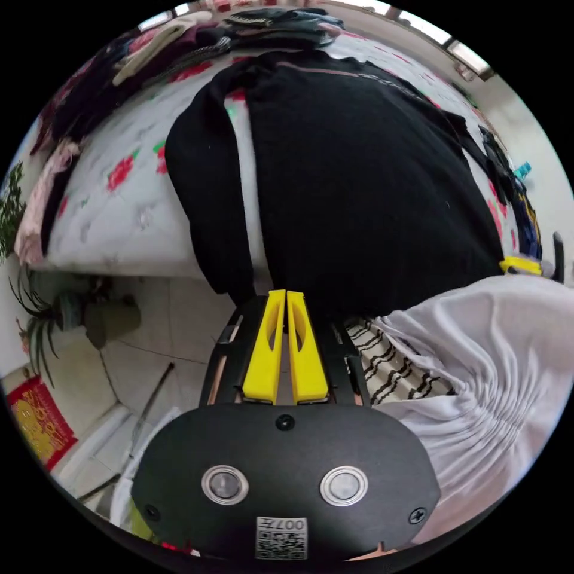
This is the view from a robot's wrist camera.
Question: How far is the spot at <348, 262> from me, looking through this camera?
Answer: 7.3 inches.

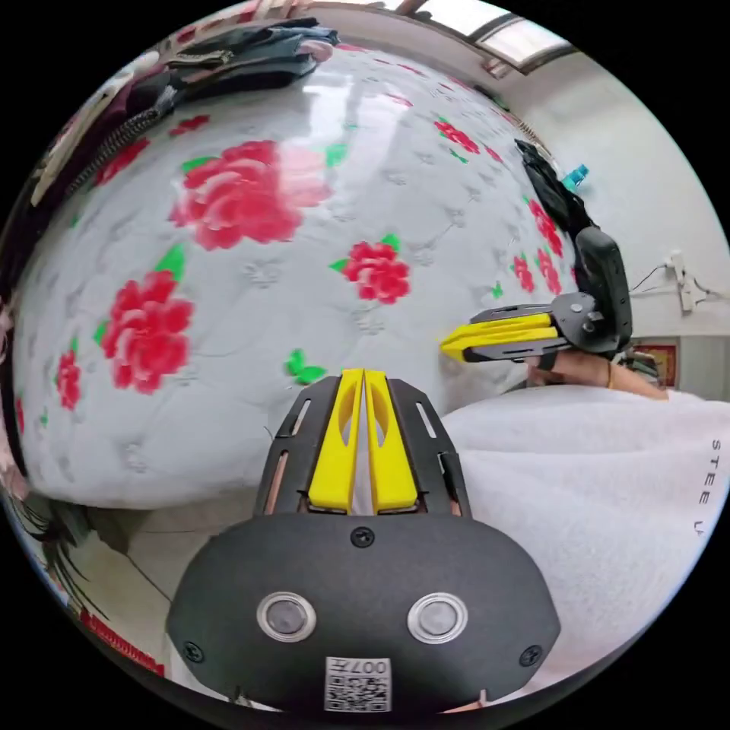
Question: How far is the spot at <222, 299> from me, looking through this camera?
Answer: 5.9 inches.

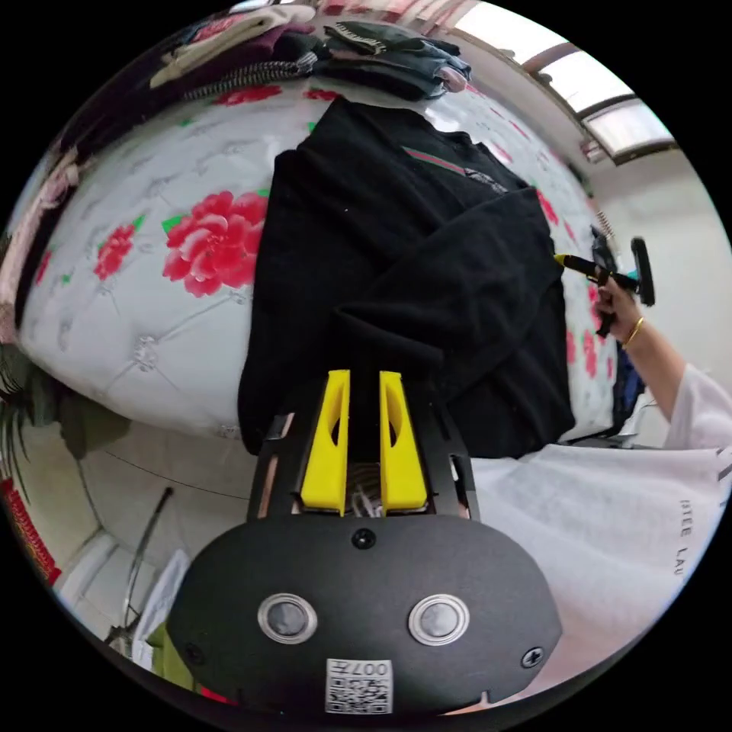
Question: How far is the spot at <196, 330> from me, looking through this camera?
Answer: 5.1 inches.

